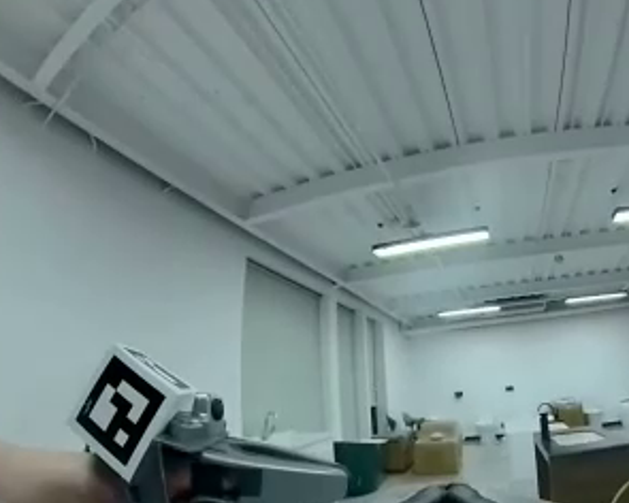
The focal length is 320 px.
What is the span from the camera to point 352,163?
2.689 meters

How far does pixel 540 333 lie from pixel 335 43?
4.482 metres

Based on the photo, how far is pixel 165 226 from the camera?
2751 mm

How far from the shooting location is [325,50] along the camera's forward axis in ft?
5.984

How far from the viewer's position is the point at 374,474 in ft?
10.144

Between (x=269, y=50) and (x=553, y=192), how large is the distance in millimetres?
2640

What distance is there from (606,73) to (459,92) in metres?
0.954

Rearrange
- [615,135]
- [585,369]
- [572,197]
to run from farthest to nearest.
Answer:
1. [585,369]
2. [572,197]
3. [615,135]

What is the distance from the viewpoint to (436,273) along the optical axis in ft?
14.205

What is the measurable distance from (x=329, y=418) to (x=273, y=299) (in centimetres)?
176.1

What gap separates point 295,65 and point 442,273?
334.6 centimetres

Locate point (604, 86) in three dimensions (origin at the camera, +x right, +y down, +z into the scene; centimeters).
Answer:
(168.6, -121.8, 146.9)

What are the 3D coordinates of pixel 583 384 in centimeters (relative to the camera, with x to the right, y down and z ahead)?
(381.0, 185.3, 324.9)

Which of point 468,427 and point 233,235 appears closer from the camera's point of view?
point 233,235

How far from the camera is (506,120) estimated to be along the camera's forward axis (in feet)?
6.512

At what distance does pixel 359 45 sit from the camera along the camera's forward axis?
176.8cm

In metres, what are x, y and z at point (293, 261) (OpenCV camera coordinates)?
(-0.261, 0.114, 4.148)

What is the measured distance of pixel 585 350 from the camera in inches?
134.23

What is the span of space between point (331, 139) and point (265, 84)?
2.077 ft

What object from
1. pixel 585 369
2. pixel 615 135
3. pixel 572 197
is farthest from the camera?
pixel 585 369

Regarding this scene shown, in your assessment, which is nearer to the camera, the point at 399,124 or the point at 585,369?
the point at 399,124

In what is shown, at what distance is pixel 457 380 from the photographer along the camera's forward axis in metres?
4.224

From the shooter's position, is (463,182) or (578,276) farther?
(578,276)
